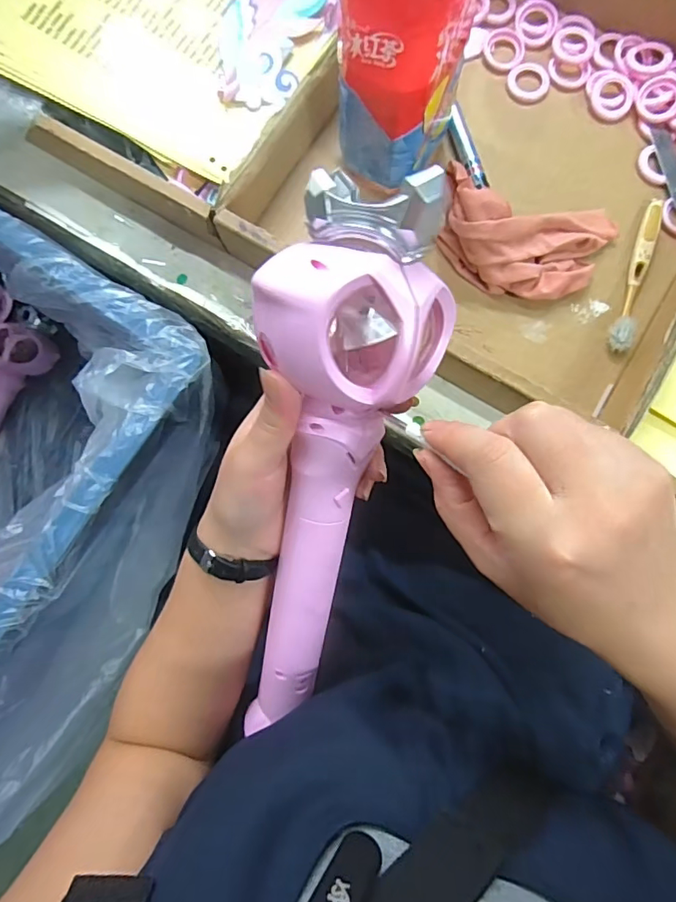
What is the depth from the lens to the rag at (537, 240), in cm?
39.3
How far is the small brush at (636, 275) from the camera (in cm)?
40.5
